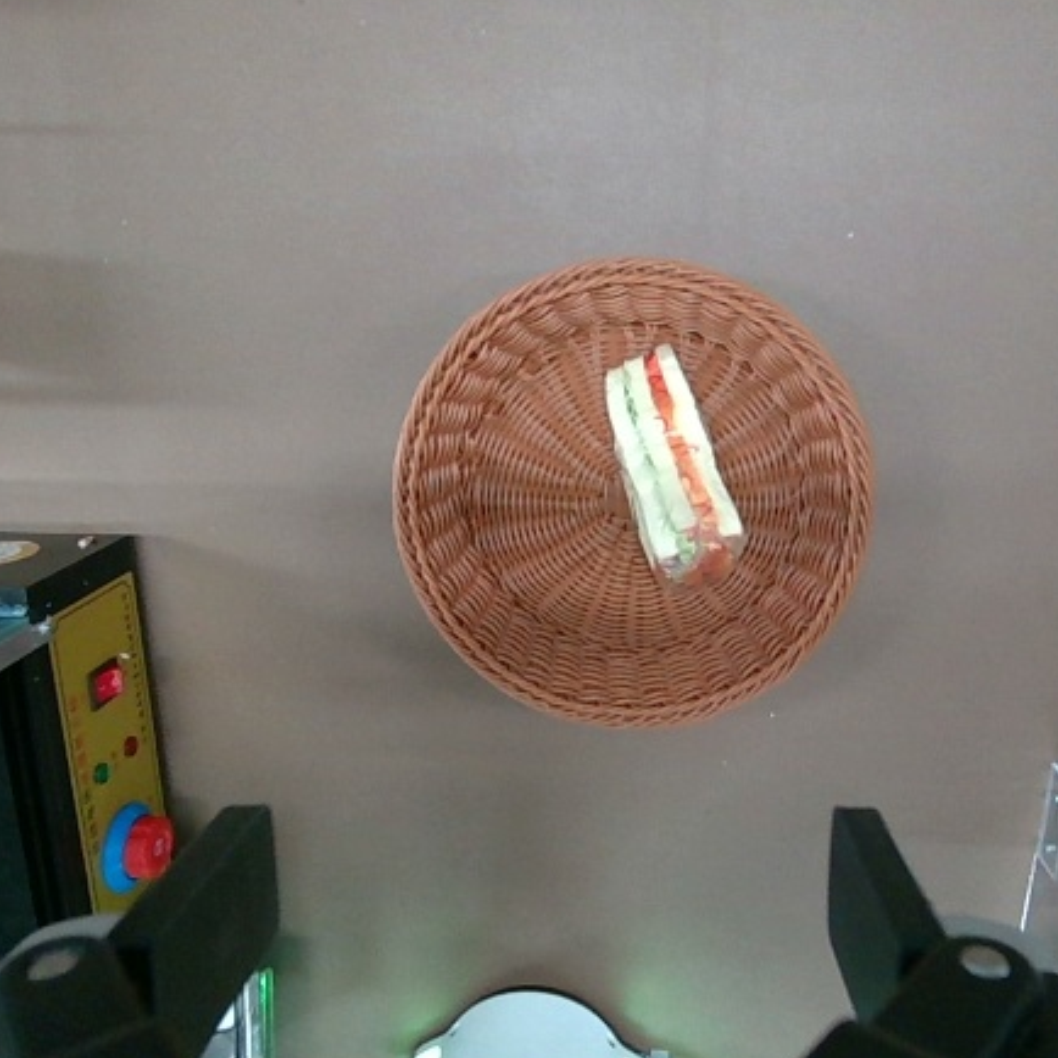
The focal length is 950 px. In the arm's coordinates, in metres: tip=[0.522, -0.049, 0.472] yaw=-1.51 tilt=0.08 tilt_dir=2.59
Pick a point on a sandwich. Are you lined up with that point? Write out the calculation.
Sandwich: at (674, 464)
Spot straight below the gripper: (635, 455)
Offset right in the image ≈ 0.022 m
Offset up in the image ≈ -0.002 m
Image right, in the arm's axes = (cos(yaw), sin(yaw)) = (cos(-1.51), sin(-1.51)) = (0.061, -0.998)
Image up, in the arm's axes = (-sin(yaw), cos(yaw)) = (0.998, 0.061)
Move = offset right × image right + offset up × image up = 0.022 × (0.061, -0.998) + (-0.002) × (0.998, 0.061) = (-0.001, -0.022) m
Goal = tip + move = (0.522, -0.049) + (-0.001, -0.022) = (0.521, -0.071) m
Distance to move = √((-0.001)² + (-0.022)²) = 0.022 m
Lined up (within 0.02 m)? 0.022 ≥ 0.02, so no
